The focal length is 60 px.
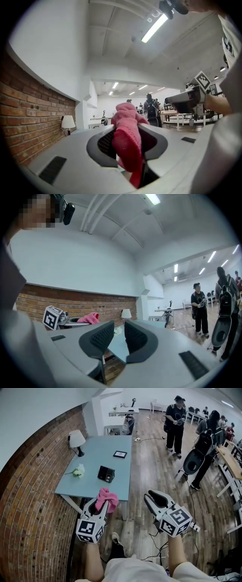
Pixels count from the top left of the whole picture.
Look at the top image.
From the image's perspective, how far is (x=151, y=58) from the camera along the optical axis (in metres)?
2.24

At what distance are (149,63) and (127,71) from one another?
160.9 cm

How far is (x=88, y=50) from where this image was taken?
4.503 ft

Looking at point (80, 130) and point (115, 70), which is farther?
point (115, 70)

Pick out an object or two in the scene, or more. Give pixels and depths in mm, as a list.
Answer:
- cloth [126, 145]: 67 mm

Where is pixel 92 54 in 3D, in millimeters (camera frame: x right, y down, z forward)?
(-1099, -1463, 1575)

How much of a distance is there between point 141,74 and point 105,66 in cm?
147.5

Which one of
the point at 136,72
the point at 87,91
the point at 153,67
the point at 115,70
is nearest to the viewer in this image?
the point at 87,91

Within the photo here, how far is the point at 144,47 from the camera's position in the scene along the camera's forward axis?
66.58 inches

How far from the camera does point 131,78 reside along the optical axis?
81.35 inches

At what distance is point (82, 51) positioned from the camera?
96.6 centimetres

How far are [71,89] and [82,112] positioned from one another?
65.4 centimetres

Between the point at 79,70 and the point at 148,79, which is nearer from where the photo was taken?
the point at 79,70

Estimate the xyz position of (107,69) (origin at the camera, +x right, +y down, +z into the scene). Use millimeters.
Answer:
(-533, -879, 1763)

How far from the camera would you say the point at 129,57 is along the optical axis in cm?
218.4

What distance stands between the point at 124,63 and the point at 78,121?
242.0cm

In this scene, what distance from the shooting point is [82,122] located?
111.0 centimetres

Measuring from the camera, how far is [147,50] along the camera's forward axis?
6.053 feet
